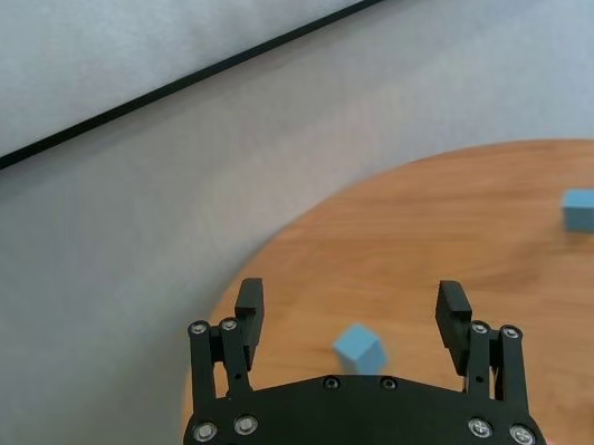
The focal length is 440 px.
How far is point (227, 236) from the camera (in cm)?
59.1
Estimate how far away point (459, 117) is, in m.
0.79
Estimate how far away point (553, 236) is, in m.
0.43
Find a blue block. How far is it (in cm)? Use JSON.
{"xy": [358, 349], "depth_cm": 35.0}
